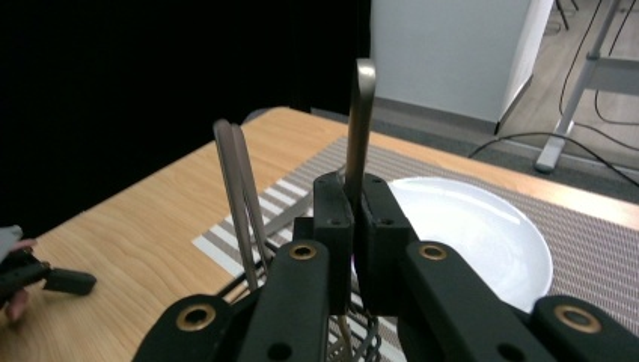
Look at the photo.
the spot at (409, 70) distance from lens (mm): 1802
foreground pick, the spot at (504, 269) vs the metal utensil @ (363, 112): metal utensil @ (363, 112)
the spot at (400, 101) distance from lens (mm): 1923
the spot at (440, 47) camera depth (mm): 1633
distance from camera to the spot at (430, 127) (mm): 1841
larger camera distance the spot at (311, 156) or the spot at (70, 249): spot at (311, 156)
the metal utensil @ (363, 112) distance from the spot at (311, 156) (mm): 443
